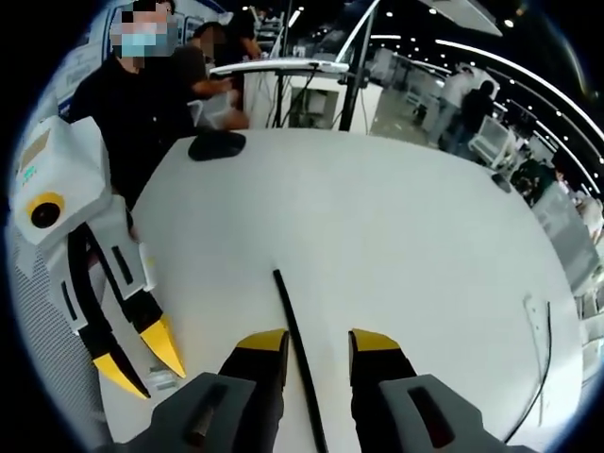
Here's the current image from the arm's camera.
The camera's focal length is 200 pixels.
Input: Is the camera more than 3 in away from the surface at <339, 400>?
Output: Yes.
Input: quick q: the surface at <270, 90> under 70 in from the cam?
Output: Yes.
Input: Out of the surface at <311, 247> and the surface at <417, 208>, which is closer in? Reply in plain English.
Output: It looks like the surface at <311, 247> is nearer.
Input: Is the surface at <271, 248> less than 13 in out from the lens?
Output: Yes.
